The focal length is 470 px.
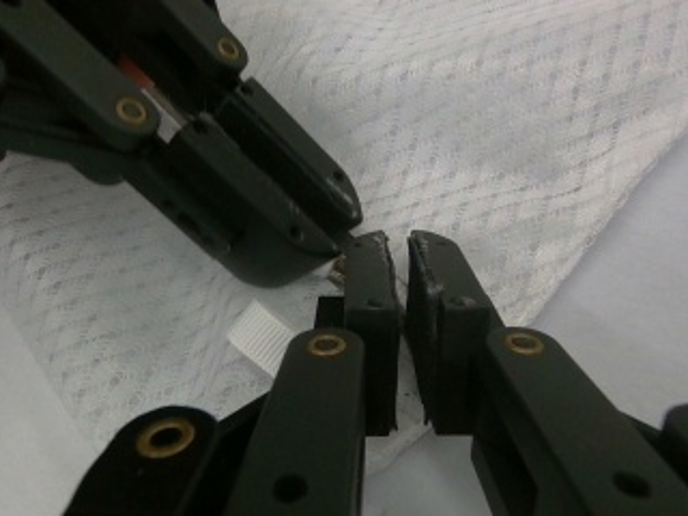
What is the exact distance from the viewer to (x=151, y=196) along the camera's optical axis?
0.10m

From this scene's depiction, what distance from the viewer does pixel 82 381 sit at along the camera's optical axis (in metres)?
0.13

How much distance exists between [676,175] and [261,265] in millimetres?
103

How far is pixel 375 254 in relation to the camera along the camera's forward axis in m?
0.09

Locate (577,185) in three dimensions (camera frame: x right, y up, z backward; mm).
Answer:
(59, 18, -114)

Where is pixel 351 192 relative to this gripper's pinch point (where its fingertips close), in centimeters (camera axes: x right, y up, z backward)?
(-1.4, 2.2, -0.2)

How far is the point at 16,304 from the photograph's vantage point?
0.14 meters

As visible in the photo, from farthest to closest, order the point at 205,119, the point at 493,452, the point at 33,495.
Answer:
the point at 33,495, the point at 205,119, the point at 493,452

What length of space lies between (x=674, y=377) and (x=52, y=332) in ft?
0.51

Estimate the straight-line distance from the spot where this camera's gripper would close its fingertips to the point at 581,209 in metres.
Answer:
0.05

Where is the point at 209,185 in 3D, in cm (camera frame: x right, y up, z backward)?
(-2.6, 1.4, -9.3)

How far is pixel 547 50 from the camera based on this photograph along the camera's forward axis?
12.7 cm

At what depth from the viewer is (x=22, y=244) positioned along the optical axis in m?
0.14

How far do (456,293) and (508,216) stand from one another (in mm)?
51

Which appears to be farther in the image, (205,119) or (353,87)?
(353,87)

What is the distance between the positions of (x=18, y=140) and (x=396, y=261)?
7.5cm

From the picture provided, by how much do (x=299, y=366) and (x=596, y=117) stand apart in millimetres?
104

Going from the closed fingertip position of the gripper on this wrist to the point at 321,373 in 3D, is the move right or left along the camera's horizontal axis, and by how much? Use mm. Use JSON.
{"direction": "left", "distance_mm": 18}

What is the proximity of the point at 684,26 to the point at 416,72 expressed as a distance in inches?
2.91

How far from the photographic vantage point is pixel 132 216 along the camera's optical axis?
0.14m

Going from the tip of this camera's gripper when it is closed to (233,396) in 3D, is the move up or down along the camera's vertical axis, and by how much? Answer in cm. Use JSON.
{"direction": "down", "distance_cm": 2.4}

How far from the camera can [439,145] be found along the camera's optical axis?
0.418 ft

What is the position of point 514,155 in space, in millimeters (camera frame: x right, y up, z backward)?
(45, 27, -121)

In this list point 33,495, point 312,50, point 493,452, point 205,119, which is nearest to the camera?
point 493,452

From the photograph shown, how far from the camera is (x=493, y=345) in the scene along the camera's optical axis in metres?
0.06

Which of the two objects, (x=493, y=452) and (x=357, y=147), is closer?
(x=493, y=452)

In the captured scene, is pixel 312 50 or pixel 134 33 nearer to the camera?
pixel 134 33
